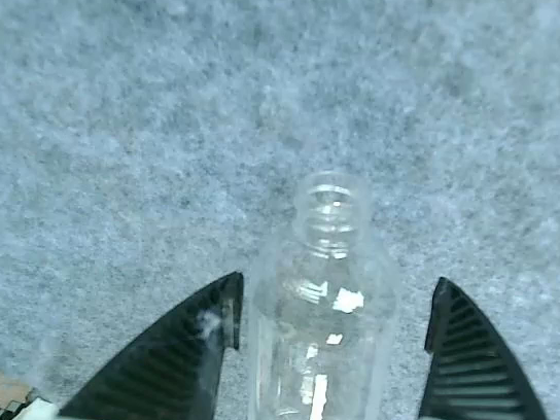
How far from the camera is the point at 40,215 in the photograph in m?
0.155

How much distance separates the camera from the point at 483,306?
0.472 feet

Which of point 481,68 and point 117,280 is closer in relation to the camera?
point 481,68

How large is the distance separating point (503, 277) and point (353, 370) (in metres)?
0.056

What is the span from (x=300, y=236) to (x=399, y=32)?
6.3 centimetres

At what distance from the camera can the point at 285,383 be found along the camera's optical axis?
0.520 ft

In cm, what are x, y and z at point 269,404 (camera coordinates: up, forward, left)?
(-6.8, 16.5, 0.4)

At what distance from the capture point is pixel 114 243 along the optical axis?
0.156 meters

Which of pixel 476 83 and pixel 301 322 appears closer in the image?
pixel 476 83

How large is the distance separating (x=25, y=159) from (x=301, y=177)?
0.281 ft

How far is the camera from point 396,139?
4.80 inches

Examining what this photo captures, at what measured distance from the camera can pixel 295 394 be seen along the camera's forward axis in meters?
0.159

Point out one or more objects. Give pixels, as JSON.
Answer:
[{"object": "uncapped clear bottle", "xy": [322, 344]}]

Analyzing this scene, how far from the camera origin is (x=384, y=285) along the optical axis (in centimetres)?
14.3

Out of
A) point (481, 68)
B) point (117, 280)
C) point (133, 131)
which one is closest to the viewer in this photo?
point (481, 68)

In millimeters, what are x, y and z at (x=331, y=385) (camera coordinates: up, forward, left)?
(-59, 156, -17)

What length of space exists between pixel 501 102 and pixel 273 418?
0.419ft

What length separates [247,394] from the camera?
0.173 metres
